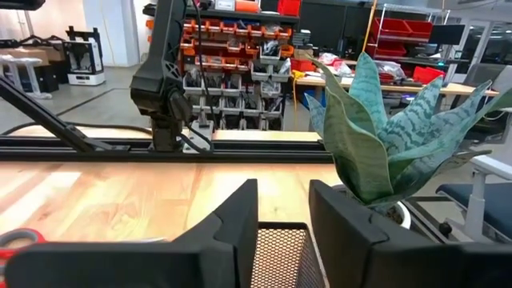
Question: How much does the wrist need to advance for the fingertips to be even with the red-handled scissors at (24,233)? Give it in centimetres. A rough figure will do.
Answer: Roughly 14 centimetres.

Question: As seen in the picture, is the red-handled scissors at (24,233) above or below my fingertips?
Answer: Below.

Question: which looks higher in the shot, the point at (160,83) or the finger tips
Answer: The point at (160,83).

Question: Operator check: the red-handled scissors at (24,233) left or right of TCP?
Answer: Left!

